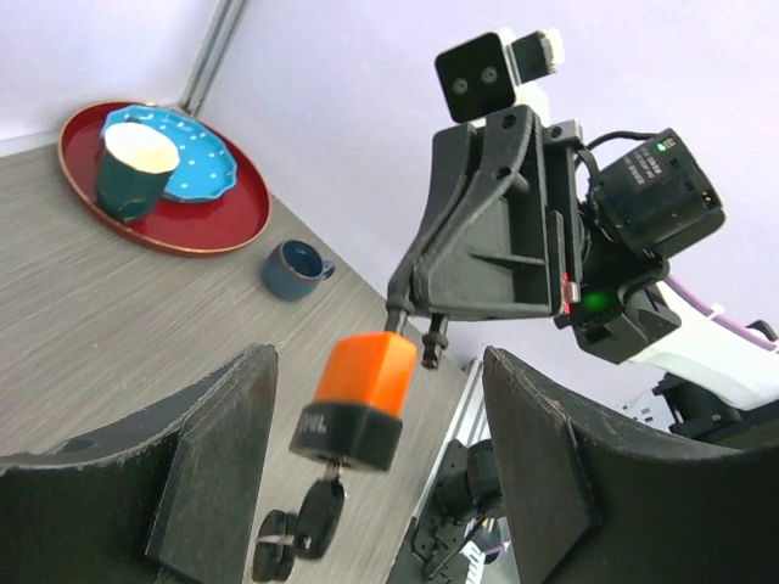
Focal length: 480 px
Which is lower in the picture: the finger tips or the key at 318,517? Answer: the key at 318,517
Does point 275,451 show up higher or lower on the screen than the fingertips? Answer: lower
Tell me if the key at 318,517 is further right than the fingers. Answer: no
